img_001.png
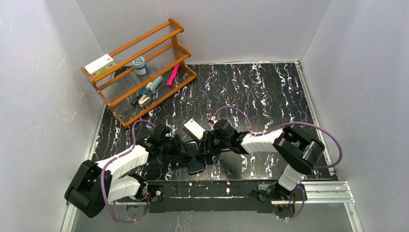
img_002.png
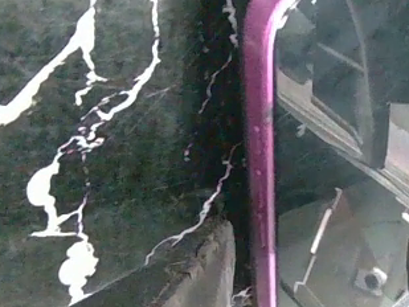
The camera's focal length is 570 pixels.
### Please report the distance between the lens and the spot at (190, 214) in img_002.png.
About 0.146 m.

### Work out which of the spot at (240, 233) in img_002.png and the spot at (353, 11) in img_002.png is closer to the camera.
The spot at (353, 11) in img_002.png.

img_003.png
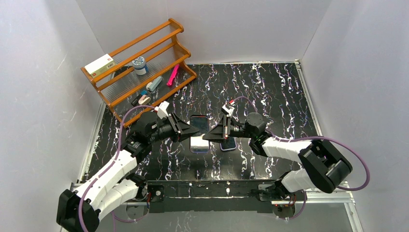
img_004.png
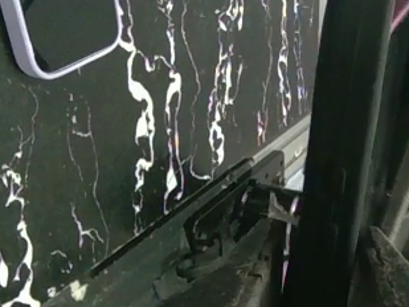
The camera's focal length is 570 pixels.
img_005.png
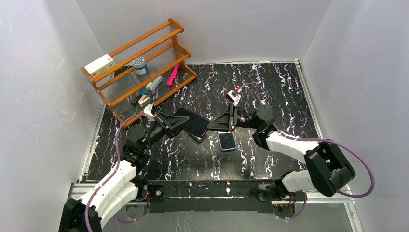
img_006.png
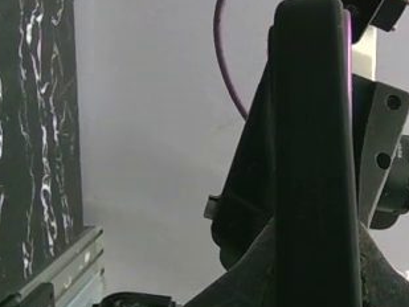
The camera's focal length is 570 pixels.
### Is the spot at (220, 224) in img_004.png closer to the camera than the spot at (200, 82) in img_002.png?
No.

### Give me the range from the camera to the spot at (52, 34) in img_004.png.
About 0.329 m.

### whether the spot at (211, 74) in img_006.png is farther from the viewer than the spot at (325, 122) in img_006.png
Yes.

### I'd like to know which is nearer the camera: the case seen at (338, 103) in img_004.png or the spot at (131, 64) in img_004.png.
The case seen at (338, 103) in img_004.png.

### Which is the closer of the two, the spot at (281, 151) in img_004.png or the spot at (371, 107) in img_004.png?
The spot at (371, 107) in img_004.png.

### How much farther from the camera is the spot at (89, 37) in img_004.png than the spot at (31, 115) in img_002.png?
0.244 m.

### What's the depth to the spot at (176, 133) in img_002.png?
About 0.128 m.

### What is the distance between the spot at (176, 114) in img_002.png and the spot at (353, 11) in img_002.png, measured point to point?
About 0.043 m.

